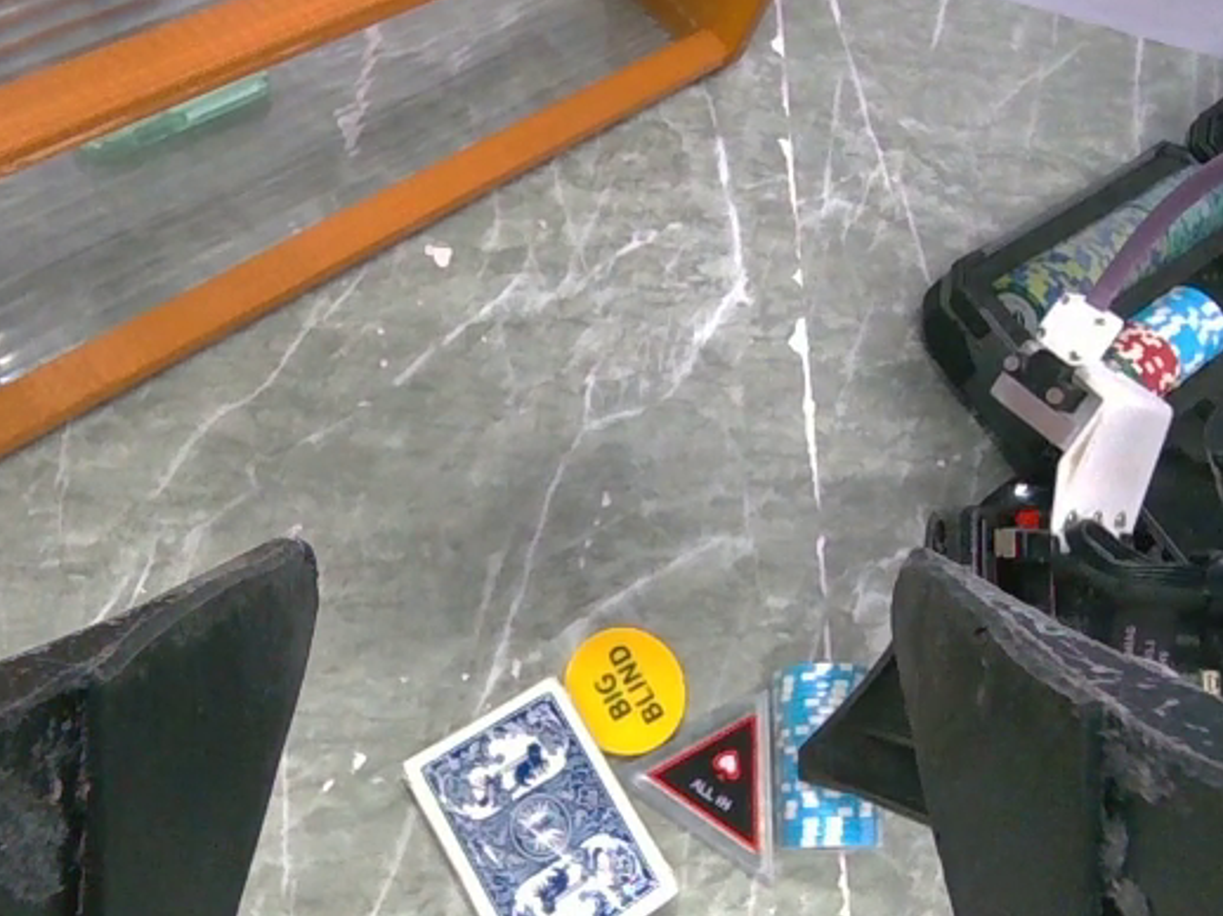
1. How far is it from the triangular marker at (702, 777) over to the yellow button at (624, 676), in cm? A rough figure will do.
5 cm
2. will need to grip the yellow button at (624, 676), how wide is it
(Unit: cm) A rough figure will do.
4 cm
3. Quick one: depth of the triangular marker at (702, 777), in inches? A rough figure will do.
16 in
